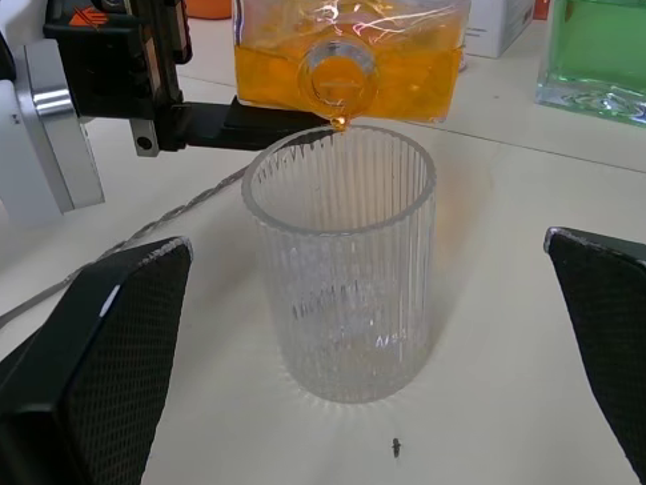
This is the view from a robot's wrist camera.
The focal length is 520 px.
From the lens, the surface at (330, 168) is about 20.8 cm away.
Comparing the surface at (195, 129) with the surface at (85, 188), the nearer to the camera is the surface at (85, 188).
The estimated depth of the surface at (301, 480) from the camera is 19.6 cm.
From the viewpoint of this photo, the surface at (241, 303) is 26.0 cm away.
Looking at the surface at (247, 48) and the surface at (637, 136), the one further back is the surface at (637, 136).
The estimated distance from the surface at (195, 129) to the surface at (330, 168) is 5.8 cm.
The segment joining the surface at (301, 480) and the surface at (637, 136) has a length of 30.7 cm.
